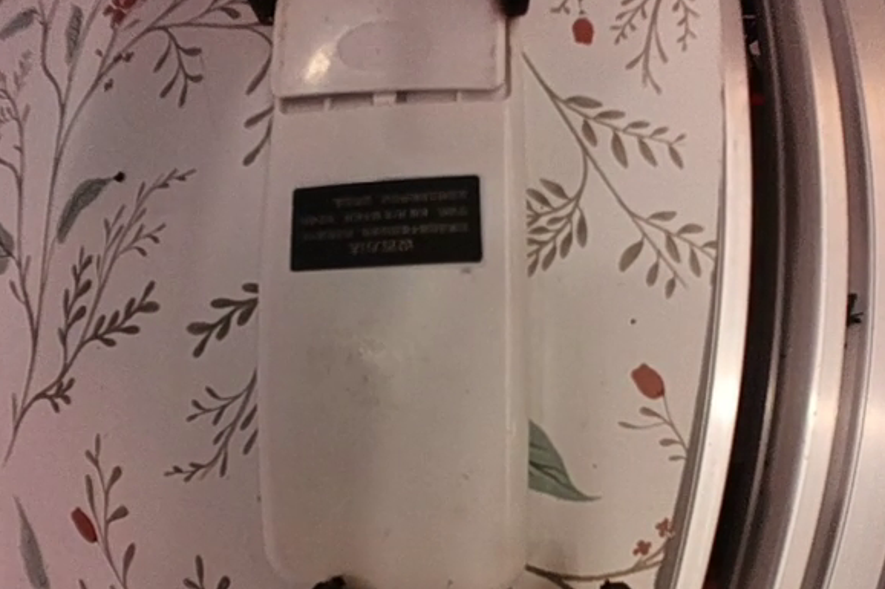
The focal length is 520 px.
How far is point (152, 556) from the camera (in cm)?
11.4
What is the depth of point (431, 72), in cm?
9.4
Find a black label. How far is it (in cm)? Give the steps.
Position in the image: (394, 221)
Opposite edges: (292, 227), (479, 218)
Apparent size = √((479 - 292)² + (227 - 218)²) = 187 px
True size ≈ 3.6 cm
Distance from the camera = focal length · true size / apparent size = 520 · 3.6 / 187 = 10.0 cm
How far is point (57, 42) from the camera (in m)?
0.12
